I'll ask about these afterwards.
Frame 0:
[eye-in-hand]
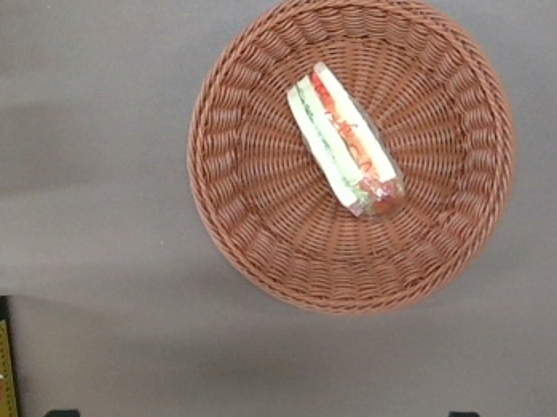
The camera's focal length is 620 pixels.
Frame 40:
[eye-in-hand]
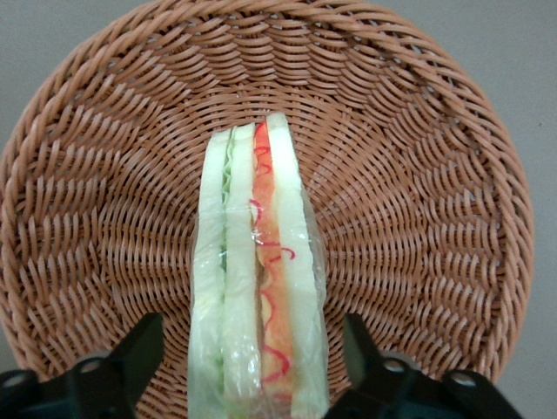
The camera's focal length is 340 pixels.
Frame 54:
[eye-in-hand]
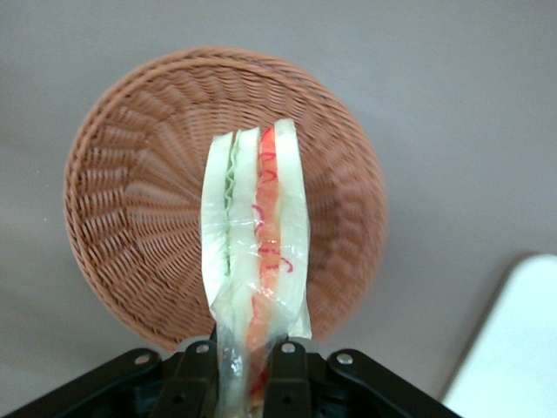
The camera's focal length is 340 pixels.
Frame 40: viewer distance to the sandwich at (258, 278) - 13cm
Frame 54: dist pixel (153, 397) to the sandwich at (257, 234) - 7cm
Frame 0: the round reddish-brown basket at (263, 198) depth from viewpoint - 61cm
